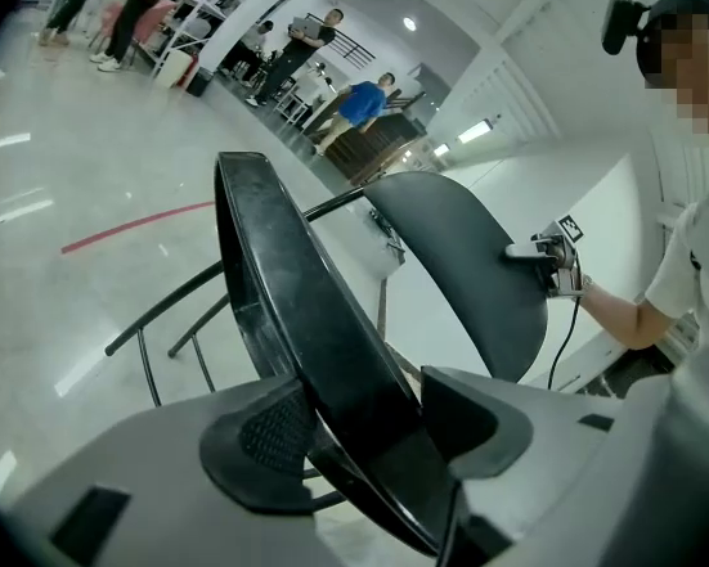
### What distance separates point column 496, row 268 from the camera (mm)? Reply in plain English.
Point column 496, row 268 has a depth from the camera of 271 millimetres.

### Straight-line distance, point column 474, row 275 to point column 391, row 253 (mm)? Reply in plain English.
distance from point column 474, row 275 to point column 391, row 253 is roughly 2088 millimetres

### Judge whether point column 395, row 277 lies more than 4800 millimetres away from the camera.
No.

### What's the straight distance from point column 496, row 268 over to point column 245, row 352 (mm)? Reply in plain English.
Taking depth into account, point column 496, row 268 and point column 245, row 352 are 836 millimetres apart.

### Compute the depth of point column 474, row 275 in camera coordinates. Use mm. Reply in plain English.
Seen from the camera, point column 474, row 275 lies at a depth of 265 millimetres.

